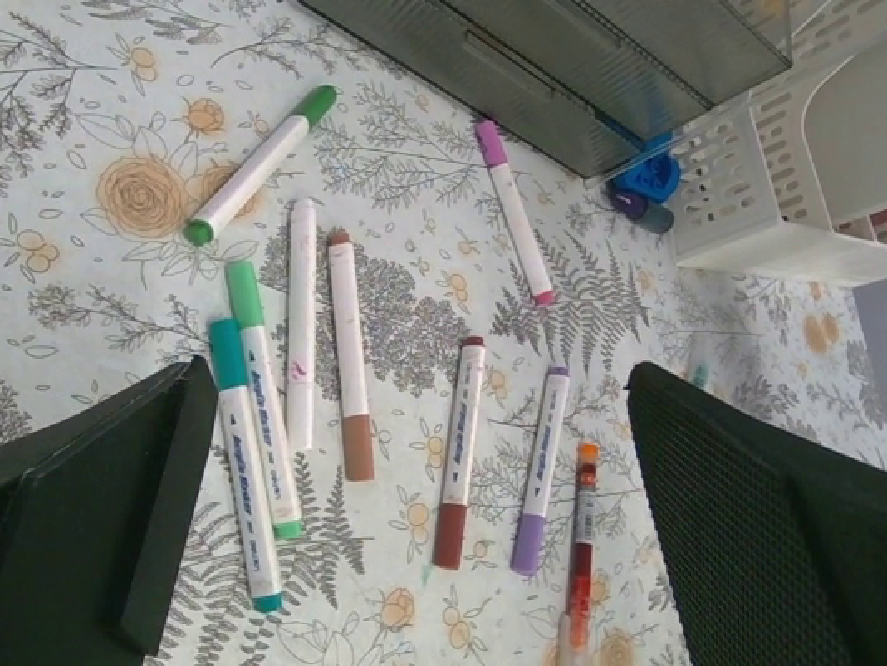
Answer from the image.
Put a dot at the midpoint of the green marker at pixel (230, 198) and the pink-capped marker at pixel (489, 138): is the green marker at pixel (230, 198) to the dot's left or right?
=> left
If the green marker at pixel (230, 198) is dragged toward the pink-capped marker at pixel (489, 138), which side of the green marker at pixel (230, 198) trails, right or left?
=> left
